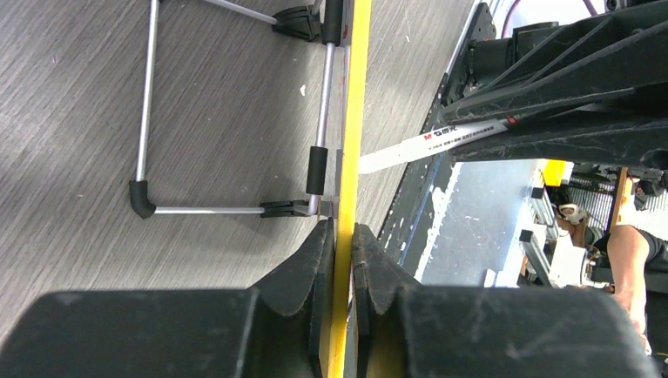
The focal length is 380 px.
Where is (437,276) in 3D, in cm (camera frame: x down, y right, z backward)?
(13.5, 16.0, -57.6)

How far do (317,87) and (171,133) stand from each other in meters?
0.145

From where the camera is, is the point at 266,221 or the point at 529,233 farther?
the point at 529,233

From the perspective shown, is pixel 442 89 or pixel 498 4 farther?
pixel 498 4

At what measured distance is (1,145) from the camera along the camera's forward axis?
200mm

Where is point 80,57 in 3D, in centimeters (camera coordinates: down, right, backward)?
(-7.6, -14.7, -22.0)

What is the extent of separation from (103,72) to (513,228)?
81.6cm

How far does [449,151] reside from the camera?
0.172m

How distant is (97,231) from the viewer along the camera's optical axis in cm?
23.8

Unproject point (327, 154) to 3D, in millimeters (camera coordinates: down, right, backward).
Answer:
(-19, -3, -203)

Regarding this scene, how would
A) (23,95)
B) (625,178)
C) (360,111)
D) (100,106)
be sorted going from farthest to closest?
1. (625,178)
2. (100,106)
3. (23,95)
4. (360,111)

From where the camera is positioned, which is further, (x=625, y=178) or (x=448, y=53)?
(x=625, y=178)

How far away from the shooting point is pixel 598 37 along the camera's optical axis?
0.490 ft

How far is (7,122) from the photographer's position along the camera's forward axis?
0.201 m

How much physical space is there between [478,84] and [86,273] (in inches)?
21.67

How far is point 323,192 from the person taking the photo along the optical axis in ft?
0.685

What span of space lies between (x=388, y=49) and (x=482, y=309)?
1.422 ft

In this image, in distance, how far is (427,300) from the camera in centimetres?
3.5

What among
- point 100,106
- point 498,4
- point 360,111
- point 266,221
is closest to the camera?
point 360,111

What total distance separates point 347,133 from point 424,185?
16.11 inches

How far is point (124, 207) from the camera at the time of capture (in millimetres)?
247

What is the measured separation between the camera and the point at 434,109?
0.517 m

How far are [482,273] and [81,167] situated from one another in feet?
2.220
